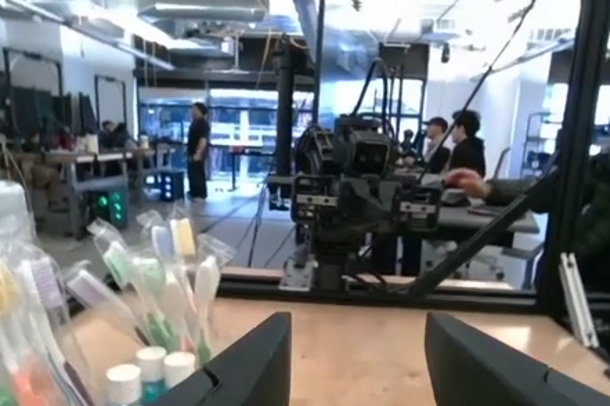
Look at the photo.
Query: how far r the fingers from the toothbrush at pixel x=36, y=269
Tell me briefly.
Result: Estimated at 23.1 centimetres.
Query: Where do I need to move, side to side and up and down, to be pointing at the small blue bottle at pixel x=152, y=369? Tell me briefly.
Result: Shift 12.5 centimetres to the left and 13.3 centimetres down.
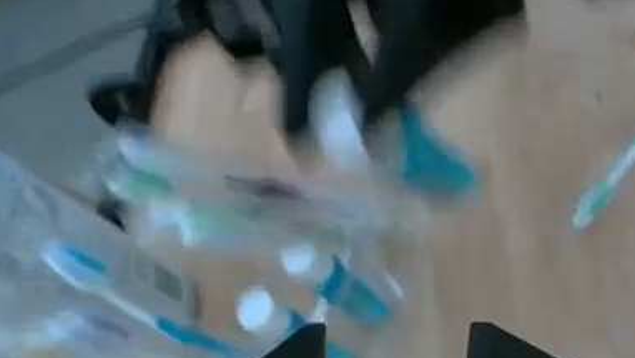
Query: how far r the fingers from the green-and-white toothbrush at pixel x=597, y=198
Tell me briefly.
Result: Estimated at 25.7 centimetres.
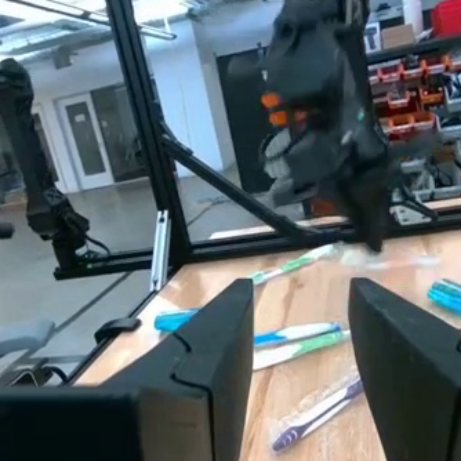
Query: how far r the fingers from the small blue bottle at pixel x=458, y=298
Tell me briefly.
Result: Estimated at 42.7 centimetres.
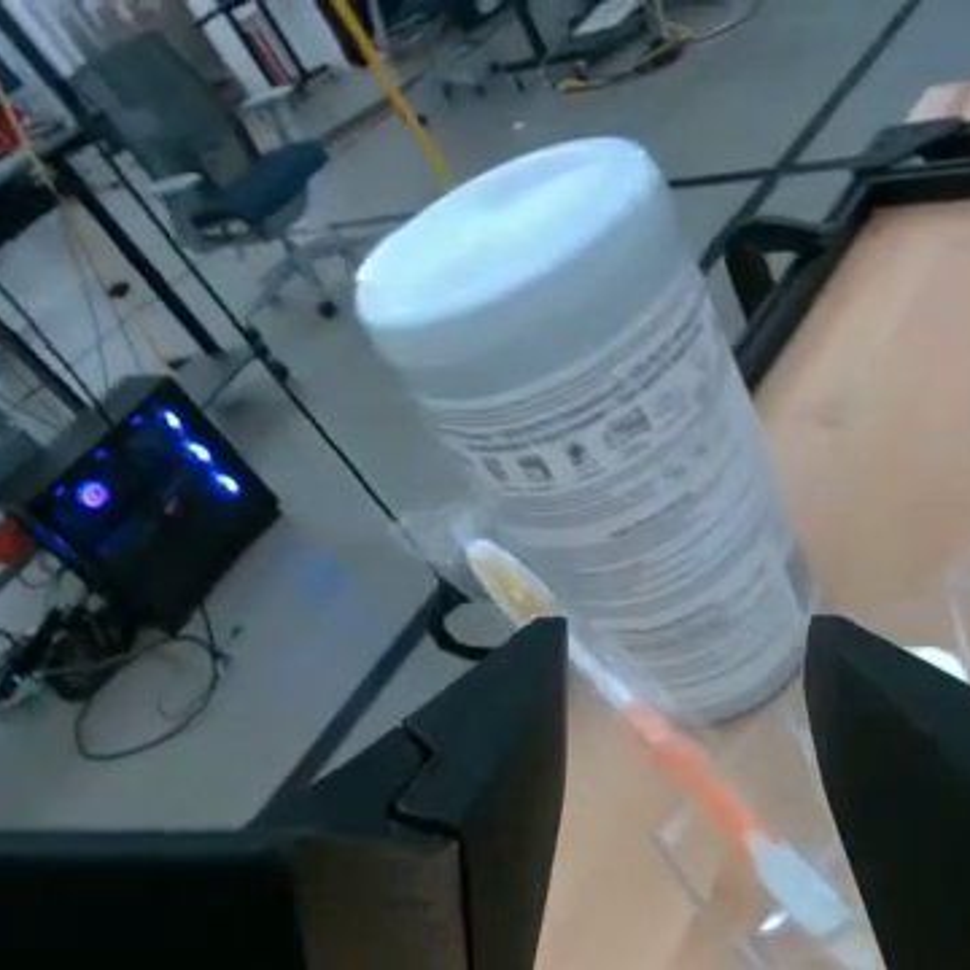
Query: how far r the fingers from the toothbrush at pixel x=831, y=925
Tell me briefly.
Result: Estimated at 21.8 centimetres.
